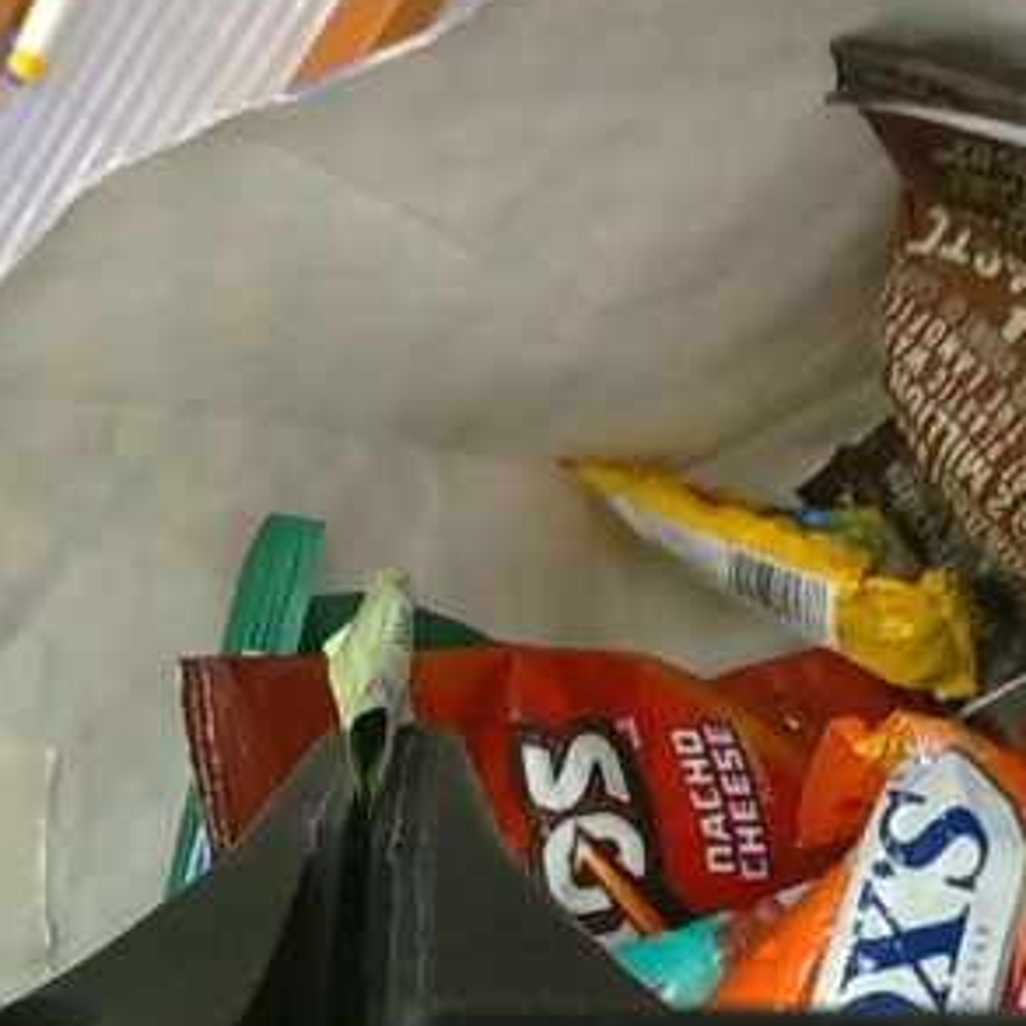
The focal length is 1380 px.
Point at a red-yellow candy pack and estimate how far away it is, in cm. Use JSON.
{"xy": [1003, 884], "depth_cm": 24.5}
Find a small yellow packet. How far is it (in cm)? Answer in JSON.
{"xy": [807, 569], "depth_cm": 34.0}
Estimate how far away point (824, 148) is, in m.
0.23
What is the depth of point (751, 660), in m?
0.38
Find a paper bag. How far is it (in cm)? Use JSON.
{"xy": [583, 225], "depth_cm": 22.8}
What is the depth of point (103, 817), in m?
0.27
